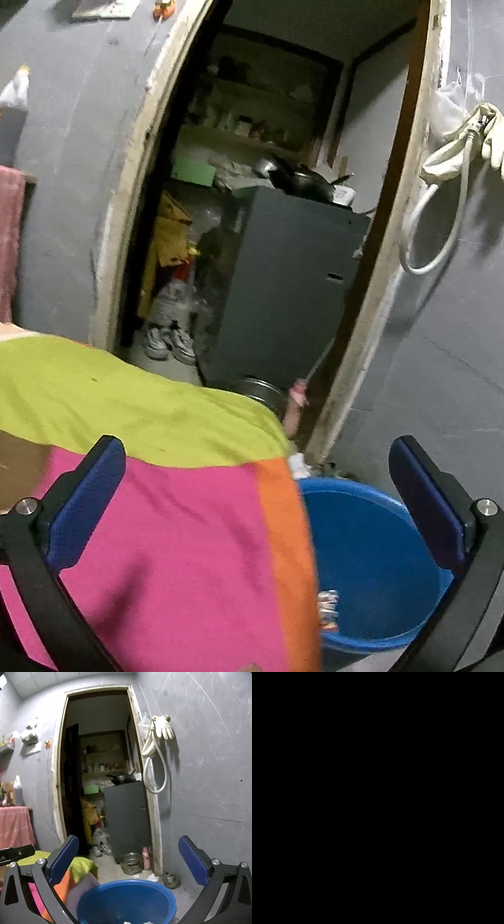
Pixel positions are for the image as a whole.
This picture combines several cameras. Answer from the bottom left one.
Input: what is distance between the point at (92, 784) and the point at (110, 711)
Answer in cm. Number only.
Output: 127
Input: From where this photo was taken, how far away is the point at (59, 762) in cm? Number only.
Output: 82
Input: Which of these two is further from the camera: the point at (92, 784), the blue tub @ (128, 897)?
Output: point at (92, 784)
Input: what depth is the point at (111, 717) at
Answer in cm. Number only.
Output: 167
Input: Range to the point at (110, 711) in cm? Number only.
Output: 149
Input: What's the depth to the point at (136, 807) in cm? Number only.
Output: 120
